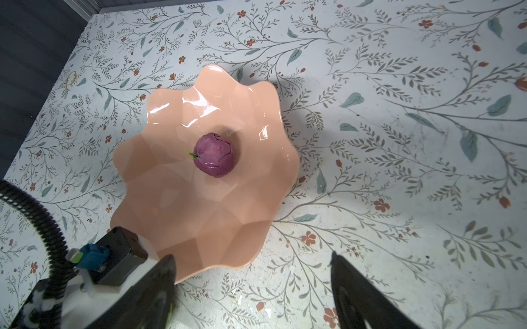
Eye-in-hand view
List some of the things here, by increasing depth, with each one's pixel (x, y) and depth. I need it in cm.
1. purple round vegetable: [213, 155]; 22.8 cm
2. pink scalloped bowl: [205, 221]; 24.9 cm

